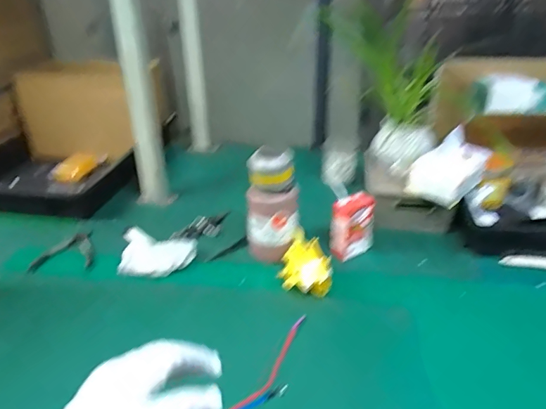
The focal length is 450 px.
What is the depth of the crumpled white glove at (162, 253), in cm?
85.0
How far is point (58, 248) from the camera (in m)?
0.848
